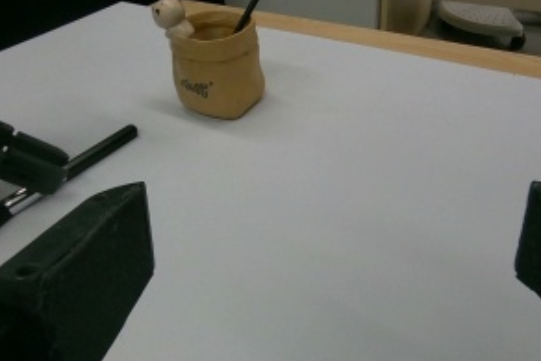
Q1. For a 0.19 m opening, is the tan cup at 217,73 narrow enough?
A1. Yep

